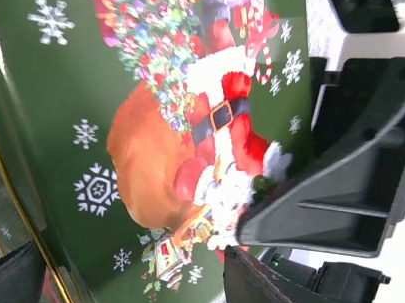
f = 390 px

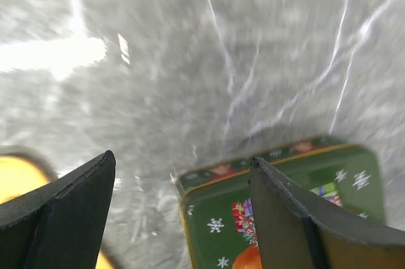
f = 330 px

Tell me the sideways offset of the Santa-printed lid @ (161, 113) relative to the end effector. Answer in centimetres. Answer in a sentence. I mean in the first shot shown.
The sideways correction needed to align the end effector with the Santa-printed lid @ (161, 113) is 1.0 centimeters to the right.
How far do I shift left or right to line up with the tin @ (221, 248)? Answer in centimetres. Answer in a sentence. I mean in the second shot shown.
The side offset from the fingertips to the tin @ (221, 248) works out to 2.7 centimeters to the right.
